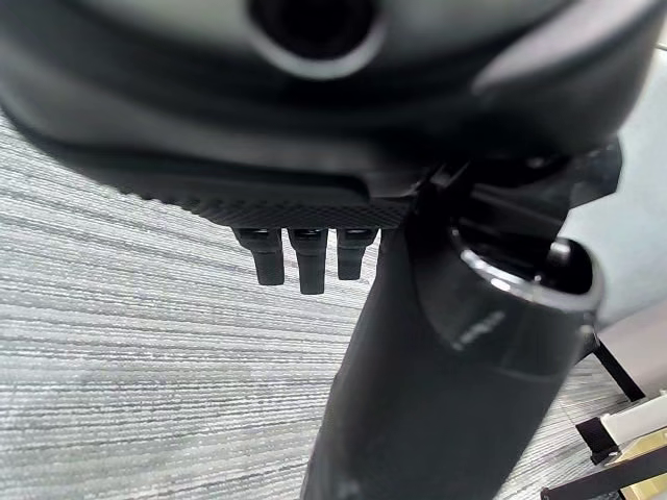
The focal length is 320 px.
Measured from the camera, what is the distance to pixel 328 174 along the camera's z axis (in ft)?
0.191

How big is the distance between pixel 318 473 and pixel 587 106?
11.2 centimetres

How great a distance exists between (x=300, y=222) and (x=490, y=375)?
0.057 m

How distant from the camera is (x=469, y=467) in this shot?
2.86 inches

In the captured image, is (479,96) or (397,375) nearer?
(479,96)

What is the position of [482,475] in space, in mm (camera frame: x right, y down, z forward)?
(31, 50, 74)

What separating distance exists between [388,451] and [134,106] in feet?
0.281

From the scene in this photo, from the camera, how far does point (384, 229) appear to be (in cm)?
8.6

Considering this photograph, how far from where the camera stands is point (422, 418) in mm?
70

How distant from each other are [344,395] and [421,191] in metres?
0.057

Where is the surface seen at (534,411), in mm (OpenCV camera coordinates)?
(39, 31, 66)

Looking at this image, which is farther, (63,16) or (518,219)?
(518,219)

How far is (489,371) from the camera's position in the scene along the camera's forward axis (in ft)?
0.200

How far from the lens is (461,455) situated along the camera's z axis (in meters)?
0.071

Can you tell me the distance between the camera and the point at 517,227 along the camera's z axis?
62 millimetres

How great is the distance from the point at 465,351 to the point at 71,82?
75mm

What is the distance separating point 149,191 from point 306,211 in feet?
0.104

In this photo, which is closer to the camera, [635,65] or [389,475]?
[635,65]

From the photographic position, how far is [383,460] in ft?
0.258

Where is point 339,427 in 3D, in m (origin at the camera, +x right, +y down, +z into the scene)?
(-0.003, 0.045, 0.087)

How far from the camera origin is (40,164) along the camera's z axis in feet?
0.831
